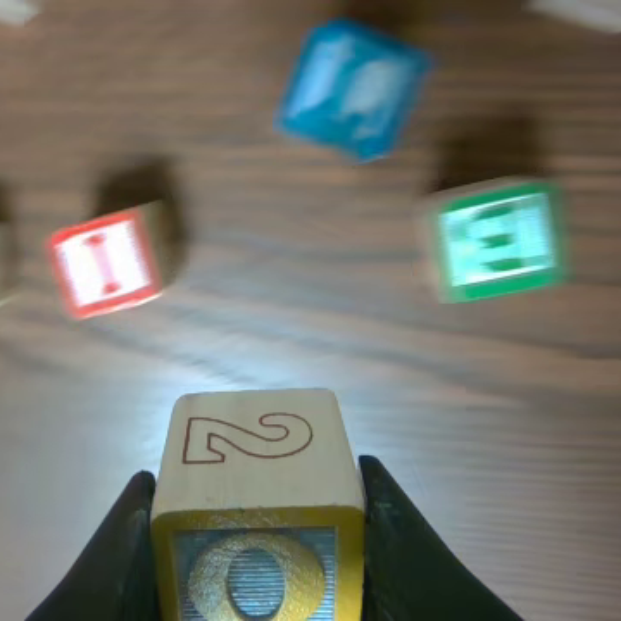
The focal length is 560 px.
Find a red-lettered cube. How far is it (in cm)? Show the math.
Location: (116, 250)
Edge pixels: (57, 278), (175, 245)
Size in pixels = √((175 − 57)² + (278 − 245)²) = 123 px
Physical size ≈ 4.3 cm
Depth = focal length × physical size / size in pixels = 560 × 4.3 / 123 = 19.6 cm
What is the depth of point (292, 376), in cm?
21.3
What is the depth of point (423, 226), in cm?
19.1
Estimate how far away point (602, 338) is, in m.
0.191
